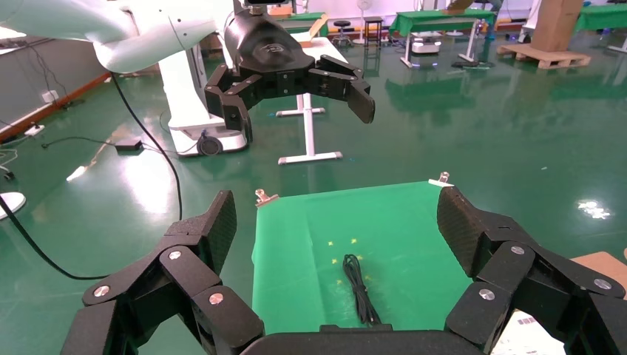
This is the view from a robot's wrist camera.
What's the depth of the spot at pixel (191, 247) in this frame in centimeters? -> approximately 10.7 cm
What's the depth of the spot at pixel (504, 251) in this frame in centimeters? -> approximately 9.8 cm
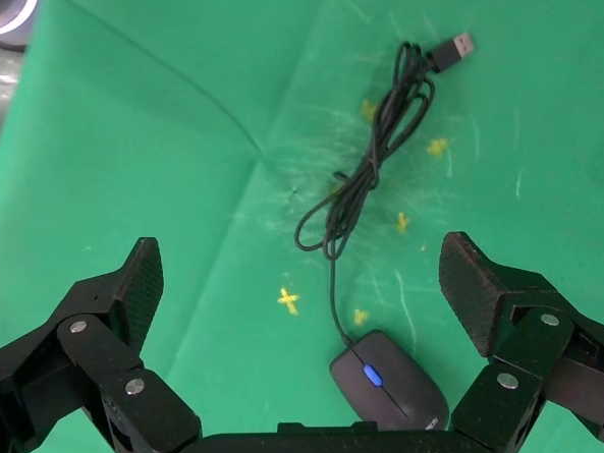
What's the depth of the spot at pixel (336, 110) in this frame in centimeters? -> approximately 30.8 cm
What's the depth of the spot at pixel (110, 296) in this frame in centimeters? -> approximately 10.9 cm
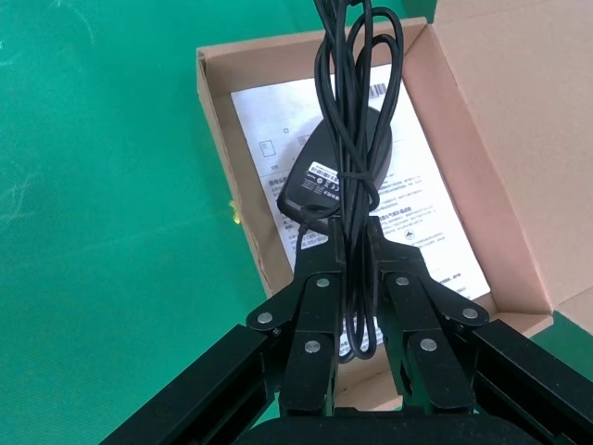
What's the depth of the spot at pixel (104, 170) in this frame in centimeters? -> approximately 28.0 cm
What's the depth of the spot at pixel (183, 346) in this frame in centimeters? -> approximately 26.4 cm
